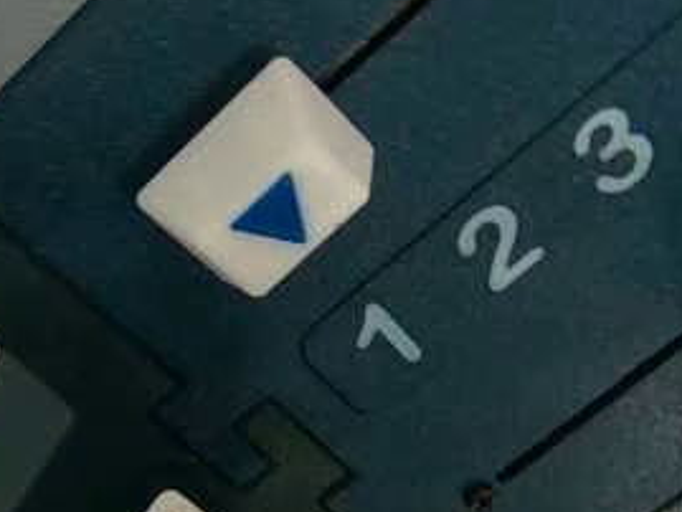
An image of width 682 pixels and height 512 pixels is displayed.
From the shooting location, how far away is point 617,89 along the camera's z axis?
12.7 centimetres

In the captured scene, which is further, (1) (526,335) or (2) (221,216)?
(1) (526,335)

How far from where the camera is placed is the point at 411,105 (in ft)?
0.395

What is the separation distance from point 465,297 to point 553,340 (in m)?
0.014

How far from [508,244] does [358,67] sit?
28mm

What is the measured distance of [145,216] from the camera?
0.116m

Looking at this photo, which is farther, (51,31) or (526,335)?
(526,335)

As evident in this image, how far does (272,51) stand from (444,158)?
23 millimetres

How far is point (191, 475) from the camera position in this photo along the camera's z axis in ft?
0.422

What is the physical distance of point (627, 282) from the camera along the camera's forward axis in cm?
13.8

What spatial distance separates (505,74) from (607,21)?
0.011 m

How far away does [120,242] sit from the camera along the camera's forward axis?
11.6cm

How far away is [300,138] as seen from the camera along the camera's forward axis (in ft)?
0.359

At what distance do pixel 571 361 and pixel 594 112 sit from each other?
31 millimetres

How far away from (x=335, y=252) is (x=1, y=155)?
3.8 centimetres

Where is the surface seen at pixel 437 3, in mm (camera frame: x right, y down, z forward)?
(9, -25, 116)

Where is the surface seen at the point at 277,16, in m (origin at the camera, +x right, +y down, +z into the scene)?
(-0.007, -0.023, 0.112)

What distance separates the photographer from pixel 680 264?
0.456 ft

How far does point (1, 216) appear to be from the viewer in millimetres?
111

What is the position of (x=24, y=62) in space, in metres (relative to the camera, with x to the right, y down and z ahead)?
(-0.031, -0.019, 0.106)
